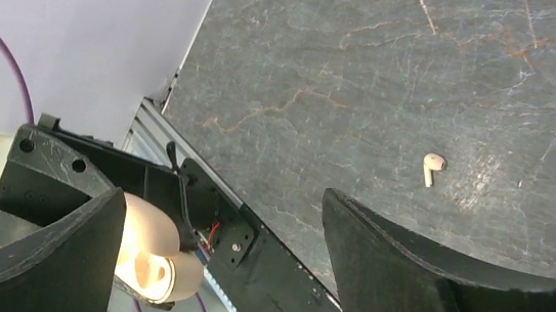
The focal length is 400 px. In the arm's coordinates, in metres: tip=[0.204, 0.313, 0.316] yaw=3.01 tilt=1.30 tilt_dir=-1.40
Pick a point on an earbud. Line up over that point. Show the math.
Earbud: pixel (433, 162)
Where the gripper would land: (477, 235)
Error right in the picture ≈ -0.022 m
Error up in the picture ≈ 0.069 m
Picture right, in the arm's axes = (cos(yaw), sin(yaw)) = (cos(3.01), sin(3.01)) = (-0.991, 0.131)
Picture up, in the arm's axes = (-sin(yaw), cos(yaw)) = (-0.131, -0.991)
Move = error right · picture right + error up · picture up = -0.022 · (-0.991, 0.131) + 0.069 · (-0.131, -0.991) = (0.013, -0.071) m
Target = tip + move = (0.204, 0.313) + (0.013, -0.071) = (0.217, 0.242) m
Length of the move = √(0.013² + (-0.071)²) = 0.072 m
Already lined up (within 0.02 m)? 0.072 ≥ 0.02, so no
